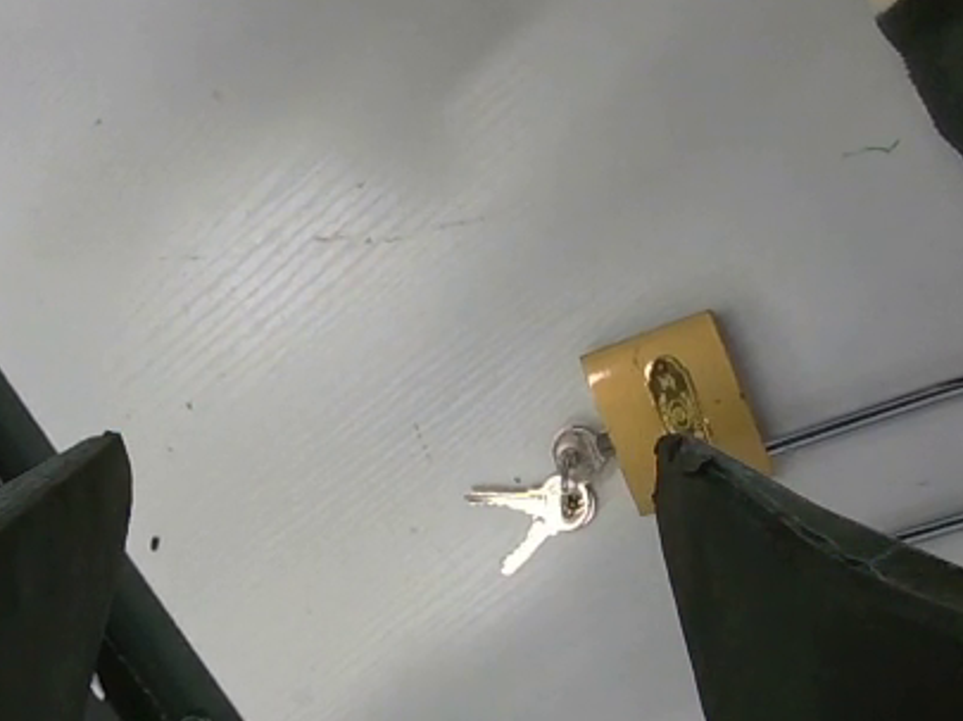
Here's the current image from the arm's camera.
Which direction, left or right, aligns the end effector with the long shackle at (935, 455)?
right
What depth does the camera see the long shackle at (935, 455) at in mm?
About 289 millimeters from the camera.
